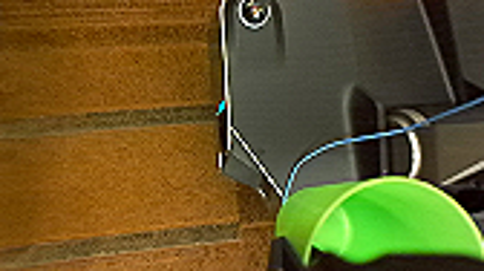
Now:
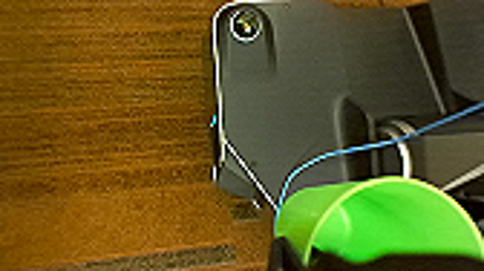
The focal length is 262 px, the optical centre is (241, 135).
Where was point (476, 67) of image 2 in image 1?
out of view
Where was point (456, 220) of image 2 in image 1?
on the gripper
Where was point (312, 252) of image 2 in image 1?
on the gripper
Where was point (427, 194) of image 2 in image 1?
on the gripper
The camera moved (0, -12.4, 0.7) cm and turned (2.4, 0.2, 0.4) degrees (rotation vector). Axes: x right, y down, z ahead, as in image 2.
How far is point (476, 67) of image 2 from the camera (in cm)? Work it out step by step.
Same point in image 1: out of view, so can't triangulate
Depth ≈ 48.9 cm
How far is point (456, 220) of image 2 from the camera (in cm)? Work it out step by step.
Same point in image 1: it moves with the camera, so can't triangulate
Depth ≈ 13.0 cm
